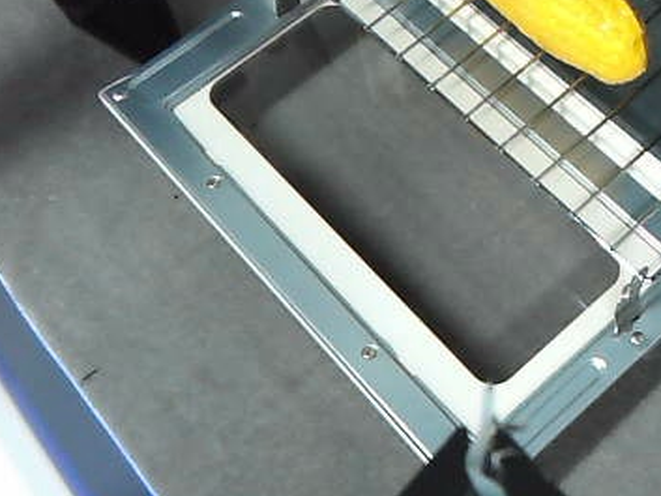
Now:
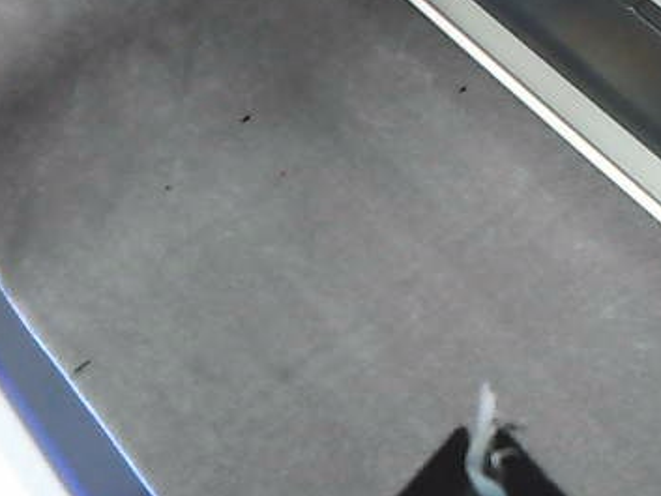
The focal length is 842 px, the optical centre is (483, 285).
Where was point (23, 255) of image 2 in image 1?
[33, 263]
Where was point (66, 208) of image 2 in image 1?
[76, 217]
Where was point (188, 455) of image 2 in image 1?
[194, 464]
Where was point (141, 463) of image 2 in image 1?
[148, 471]
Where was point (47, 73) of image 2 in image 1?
[58, 83]
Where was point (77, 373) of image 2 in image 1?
[86, 381]
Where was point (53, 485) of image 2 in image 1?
[61, 493]
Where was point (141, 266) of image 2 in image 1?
[149, 275]
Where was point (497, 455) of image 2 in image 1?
on the gripper
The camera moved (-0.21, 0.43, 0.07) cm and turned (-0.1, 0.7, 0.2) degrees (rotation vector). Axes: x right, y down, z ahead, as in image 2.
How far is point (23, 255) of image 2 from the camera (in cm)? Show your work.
Match in image 1: (33, 263)
Lens distortion: small
With the camera's turn undone = (33, 263) rotated by (0.1, -0.7, -0.2) degrees = (20, 263)
Parallax in y = 263 − 255 = 8 px, too small to triangulate
Estimated depth ≈ 44.4 cm
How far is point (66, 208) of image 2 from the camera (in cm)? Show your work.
Match in image 1: (76, 217)
Lens distortion: small
With the camera's turn undone = (76, 217) rotated by (0.1, -0.7, -0.2) degrees = (63, 217)
Parallax in y = 217 − 208 = 9 px, too small to triangulate
Estimated depth ≈ 45.3 cm
